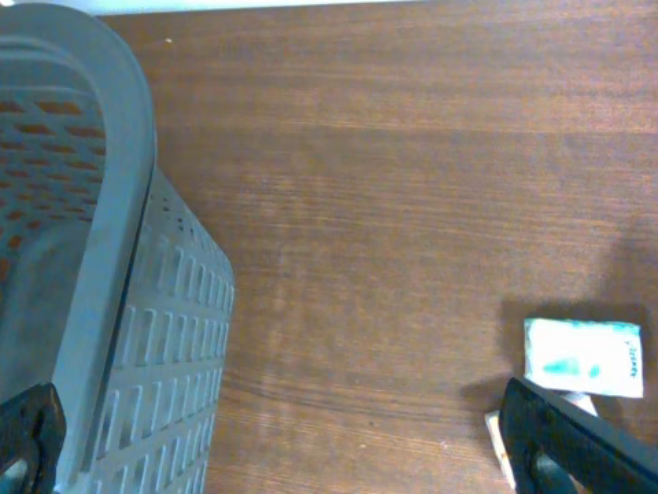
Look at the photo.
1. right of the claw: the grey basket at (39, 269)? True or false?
false
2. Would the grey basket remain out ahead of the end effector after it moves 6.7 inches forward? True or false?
true
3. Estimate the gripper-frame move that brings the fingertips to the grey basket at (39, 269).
left 9.6 inches, down 5.5 inches, forward 12.3 inches
